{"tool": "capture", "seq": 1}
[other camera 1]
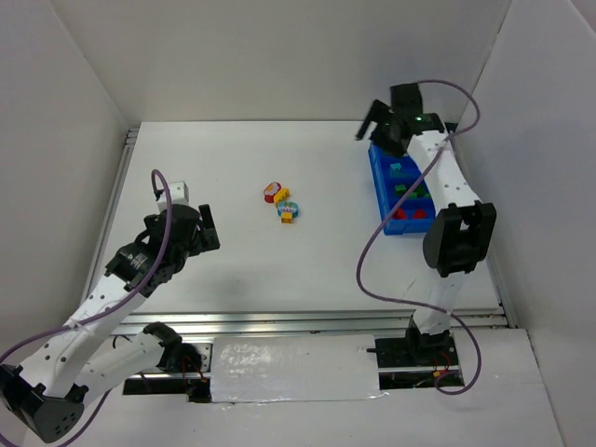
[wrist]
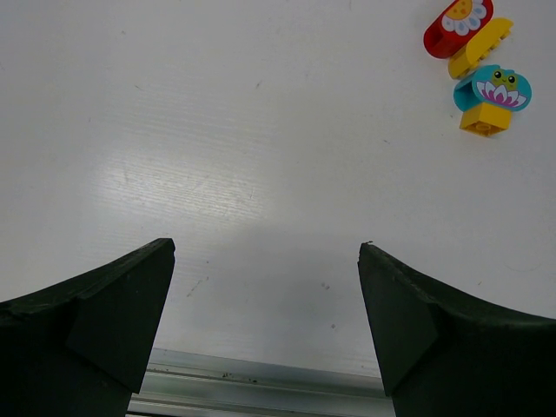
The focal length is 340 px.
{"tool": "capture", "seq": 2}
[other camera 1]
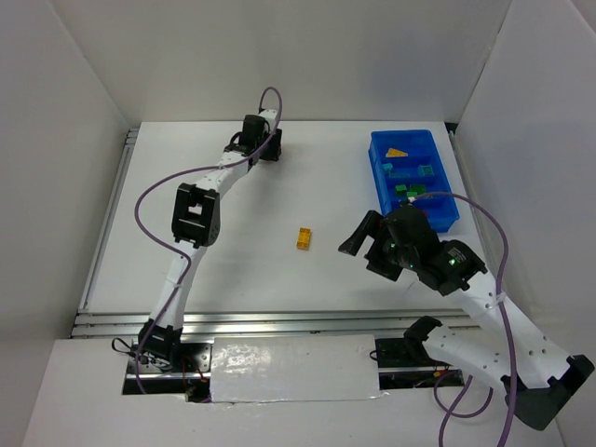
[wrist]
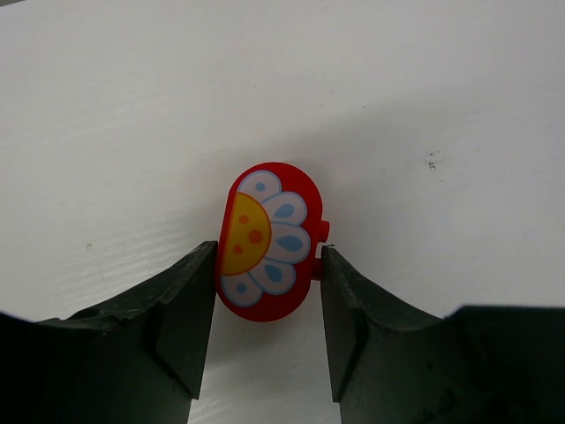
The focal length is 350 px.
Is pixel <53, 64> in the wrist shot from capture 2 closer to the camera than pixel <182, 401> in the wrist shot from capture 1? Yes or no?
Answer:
yes
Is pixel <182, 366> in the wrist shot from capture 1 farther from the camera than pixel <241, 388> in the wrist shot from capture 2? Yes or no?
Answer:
yes
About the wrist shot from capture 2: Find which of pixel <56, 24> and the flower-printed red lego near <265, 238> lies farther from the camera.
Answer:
pixel <56, 24>
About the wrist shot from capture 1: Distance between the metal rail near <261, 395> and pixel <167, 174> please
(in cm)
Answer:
23.8 cm
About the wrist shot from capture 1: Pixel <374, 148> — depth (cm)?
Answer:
34.8 cm
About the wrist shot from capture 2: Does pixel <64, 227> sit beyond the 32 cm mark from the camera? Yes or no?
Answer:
no
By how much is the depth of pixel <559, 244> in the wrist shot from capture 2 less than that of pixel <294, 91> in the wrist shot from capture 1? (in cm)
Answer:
16.5 cm
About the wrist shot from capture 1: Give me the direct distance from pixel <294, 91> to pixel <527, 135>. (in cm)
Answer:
25.8 cm
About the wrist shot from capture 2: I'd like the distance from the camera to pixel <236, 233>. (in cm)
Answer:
13.4 cm
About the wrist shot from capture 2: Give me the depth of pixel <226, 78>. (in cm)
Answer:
17.6 cm
